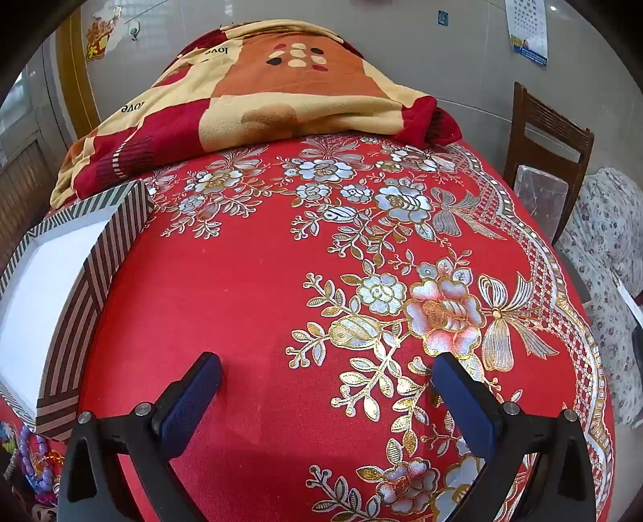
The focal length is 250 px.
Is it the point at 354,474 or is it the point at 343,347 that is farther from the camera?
the point at 343,347

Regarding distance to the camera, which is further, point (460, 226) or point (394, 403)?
point (460, 226)

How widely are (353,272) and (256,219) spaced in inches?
3.38

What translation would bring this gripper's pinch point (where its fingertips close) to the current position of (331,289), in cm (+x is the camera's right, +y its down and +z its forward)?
(0.3, -3.4, 1.1)

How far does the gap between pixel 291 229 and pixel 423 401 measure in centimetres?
13.5

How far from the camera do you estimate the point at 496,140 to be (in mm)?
561

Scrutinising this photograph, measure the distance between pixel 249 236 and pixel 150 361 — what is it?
10.7 cm

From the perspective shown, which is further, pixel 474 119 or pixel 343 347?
pixel 474 119

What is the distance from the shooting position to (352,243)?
0.530 ft

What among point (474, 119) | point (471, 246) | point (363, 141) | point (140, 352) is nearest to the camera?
point (140, 352)

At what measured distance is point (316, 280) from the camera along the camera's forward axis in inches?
5.68

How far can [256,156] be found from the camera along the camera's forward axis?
0.246 m

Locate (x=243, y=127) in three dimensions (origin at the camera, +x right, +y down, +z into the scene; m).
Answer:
(-0.093, -0.183, 0.235)

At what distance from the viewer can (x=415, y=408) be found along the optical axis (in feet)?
0.328

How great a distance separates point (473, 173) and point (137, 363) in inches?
14.09

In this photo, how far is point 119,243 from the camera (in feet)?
0.491

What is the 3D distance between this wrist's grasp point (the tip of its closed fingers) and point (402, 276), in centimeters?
6.4

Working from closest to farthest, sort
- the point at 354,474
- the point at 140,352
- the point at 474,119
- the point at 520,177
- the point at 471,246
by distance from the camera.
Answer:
the point at 354,474 → the point at 140,352 → the point at 471,246 → the point at 520,177 → the point at 474,119

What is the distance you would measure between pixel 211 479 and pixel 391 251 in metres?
0.167

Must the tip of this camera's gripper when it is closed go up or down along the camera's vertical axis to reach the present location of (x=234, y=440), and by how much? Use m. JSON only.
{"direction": "down", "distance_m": 0.035}

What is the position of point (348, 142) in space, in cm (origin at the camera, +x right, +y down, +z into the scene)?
(2.9, -17.0, 26.1)

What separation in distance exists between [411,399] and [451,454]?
36 mm

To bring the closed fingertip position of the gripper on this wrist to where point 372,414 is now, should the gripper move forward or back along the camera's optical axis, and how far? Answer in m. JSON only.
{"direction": "back", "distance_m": 0.029}

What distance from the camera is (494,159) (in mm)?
618

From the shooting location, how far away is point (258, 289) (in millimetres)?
141

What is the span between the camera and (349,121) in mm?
259

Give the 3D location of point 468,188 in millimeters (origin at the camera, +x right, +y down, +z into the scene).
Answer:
(149, -98, 209)
